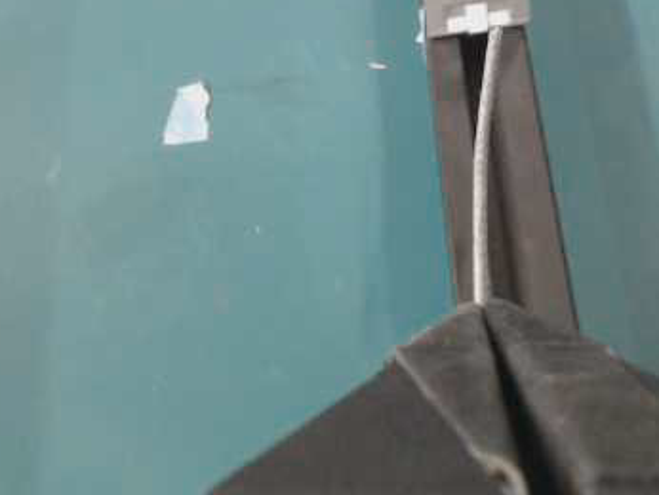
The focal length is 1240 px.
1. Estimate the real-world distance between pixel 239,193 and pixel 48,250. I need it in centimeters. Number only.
4.4
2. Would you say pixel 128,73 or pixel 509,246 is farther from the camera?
pixel 128,73
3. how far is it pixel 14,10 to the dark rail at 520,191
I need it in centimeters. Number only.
16.9
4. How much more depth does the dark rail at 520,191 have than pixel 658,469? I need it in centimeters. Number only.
12.8
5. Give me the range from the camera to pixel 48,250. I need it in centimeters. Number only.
27.7
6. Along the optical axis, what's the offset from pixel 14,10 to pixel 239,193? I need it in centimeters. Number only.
-5.1
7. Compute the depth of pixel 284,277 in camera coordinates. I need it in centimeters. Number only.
26.1
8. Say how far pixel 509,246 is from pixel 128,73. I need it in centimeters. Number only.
13.0
